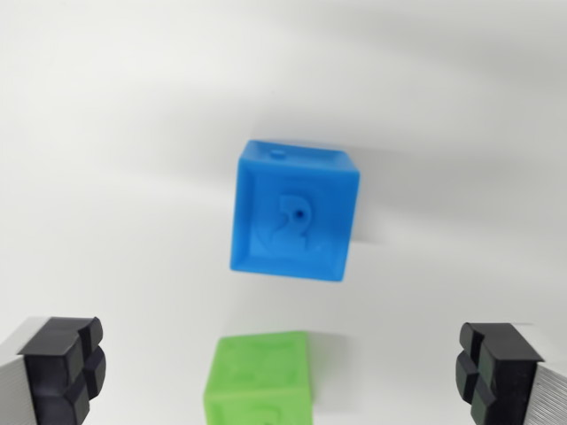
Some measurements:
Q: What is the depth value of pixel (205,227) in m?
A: 0.26 m
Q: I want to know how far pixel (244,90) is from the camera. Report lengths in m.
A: 0.24 m
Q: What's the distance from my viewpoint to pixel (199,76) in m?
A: 0.23 m
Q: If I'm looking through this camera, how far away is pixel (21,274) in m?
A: 0.27 m
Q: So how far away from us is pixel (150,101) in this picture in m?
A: 0.24 m
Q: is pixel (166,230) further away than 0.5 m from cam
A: no
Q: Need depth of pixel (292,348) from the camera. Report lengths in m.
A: 0.26 m
